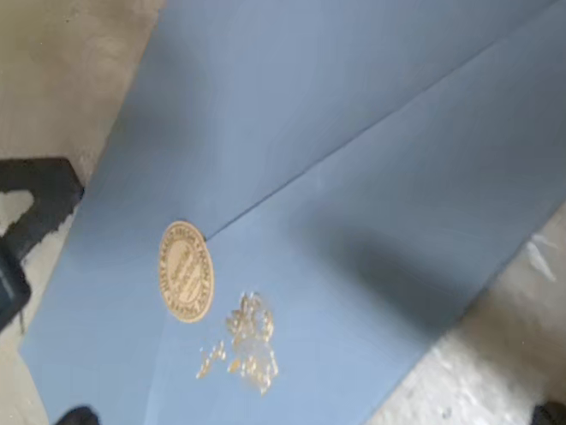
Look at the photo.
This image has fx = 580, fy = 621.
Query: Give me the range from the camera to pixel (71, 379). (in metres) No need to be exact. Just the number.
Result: 0.22
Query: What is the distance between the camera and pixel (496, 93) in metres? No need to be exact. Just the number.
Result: 0.10
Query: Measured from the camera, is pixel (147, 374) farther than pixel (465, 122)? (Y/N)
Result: Y.
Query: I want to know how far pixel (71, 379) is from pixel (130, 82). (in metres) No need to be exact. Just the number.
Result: 0.10
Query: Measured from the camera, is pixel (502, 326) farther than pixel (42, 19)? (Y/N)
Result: N.
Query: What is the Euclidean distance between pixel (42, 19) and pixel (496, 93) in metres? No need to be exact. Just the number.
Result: 0.18
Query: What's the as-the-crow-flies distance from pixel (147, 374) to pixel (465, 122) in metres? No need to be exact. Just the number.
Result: 0.12
